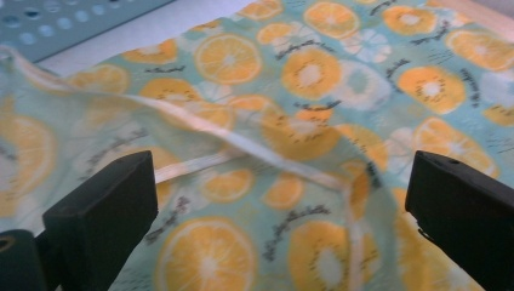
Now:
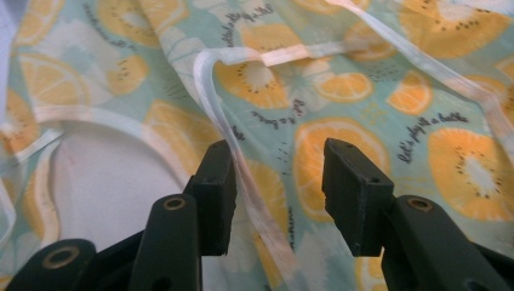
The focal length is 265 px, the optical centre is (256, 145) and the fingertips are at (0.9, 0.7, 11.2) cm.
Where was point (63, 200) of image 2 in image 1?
out of view
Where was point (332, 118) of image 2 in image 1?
[211, 217]
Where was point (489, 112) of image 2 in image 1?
[344, 202]
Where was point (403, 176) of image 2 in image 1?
[266, 274]
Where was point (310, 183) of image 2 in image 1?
[184, 287]
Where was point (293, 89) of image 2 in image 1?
[180, 186]
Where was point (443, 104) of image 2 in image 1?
[311, 197]
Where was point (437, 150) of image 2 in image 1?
[298, 246]
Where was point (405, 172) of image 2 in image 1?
[268, 270]
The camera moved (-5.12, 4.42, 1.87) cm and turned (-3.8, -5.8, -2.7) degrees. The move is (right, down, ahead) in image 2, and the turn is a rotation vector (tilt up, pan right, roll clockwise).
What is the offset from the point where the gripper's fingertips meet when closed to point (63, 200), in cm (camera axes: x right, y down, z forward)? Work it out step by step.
Same point in image 1: out of view, so can't triangulate
Estimated depth ~ 13.7 cm
Right of the camera = (x - centre x) * depth / focal length = (63 - 256) * 13.7 / 265 = -10.0 cm
Down from the camera = (y - centre y) * depth / focal length = (200 - 145) * 13.7 / 265 = 2.8 cm
Offset = (right, down, depth) - fingertips = (-10.0, 2.8, 13.7) - (0.9, 0.7, 11.2) = (-10.9, 2.1, 2.5) cm
Between the fingers? no
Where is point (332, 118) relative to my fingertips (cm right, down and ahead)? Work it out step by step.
Same point in image 1: (211, 217)
Lens distortion: small
Without the rotation = (211, 217) rotated by (3.8, 5.8, 2.7) degrees = (236, 196)
Disparity in x = 236 - 332 = -96 px
Pixels from centre = 236 - 256 = -20 px
Depth = (focal length * move right - pixels from centre * move ahead) / disparity = (265 * (-5.12) - (-20) * 1.87) / (-96) = (-1356.8 - (-37.4)) / (-96) = -1319.4 / (-96) = 13.7 cm
Right of the camera = (x - centre x) * depth / focal length = (332 - 256) * 13.7 / 265 = 3.9 cm
Down from the camera = (y - centre y) * depth / focal length = (118 - 145) * 13.7 / 265 = -1.4 cm
Offset = (right, down, depth) - fingertips = (3.9, -1.4, 13.7) - (0.9, 0.7, 11.2) = (3.0, -2.1, 2.5) cm
Between the fingers? no
